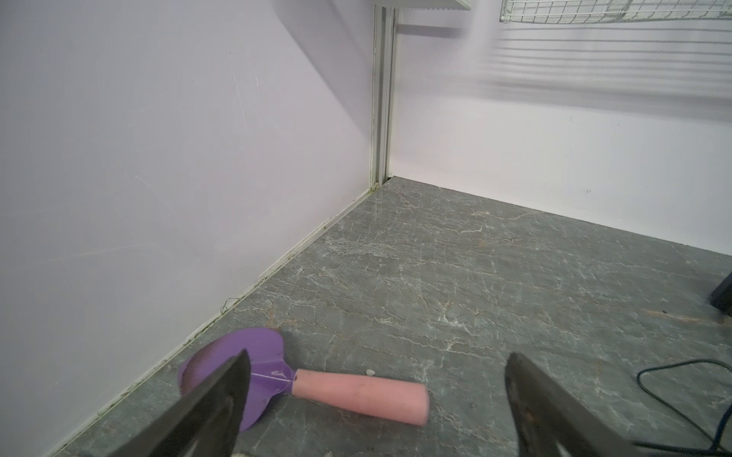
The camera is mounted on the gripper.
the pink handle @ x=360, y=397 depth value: 188 millimeters
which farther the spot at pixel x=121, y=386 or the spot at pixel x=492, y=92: the spot at pixel x=492, y=92
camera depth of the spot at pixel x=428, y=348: 248 millimeters
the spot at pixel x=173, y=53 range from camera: 228 millimeters
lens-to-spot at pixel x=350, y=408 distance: 189 millimeters
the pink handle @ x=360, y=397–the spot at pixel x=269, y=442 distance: 72 millimeters
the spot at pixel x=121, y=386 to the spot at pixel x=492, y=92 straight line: 624 millimeters
